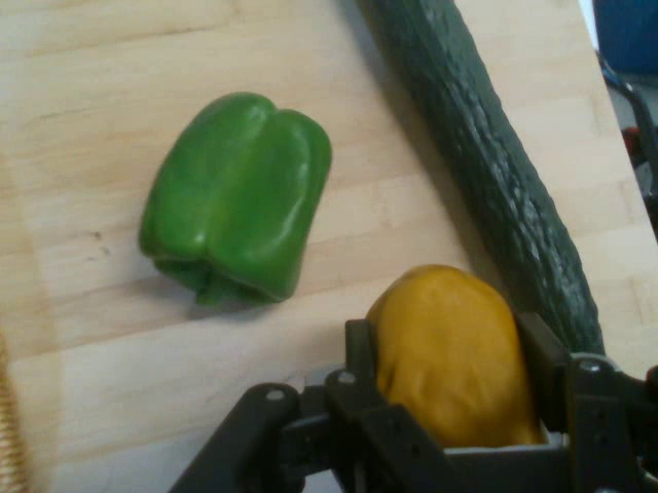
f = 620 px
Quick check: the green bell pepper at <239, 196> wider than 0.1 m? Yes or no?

No

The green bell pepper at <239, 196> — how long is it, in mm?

89 mm

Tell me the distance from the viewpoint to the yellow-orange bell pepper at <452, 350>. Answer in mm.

166 mm

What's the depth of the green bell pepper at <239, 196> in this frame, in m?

0.238 m

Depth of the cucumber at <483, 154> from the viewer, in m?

0.277 m

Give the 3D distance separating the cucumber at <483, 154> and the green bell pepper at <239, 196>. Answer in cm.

11.2 cm

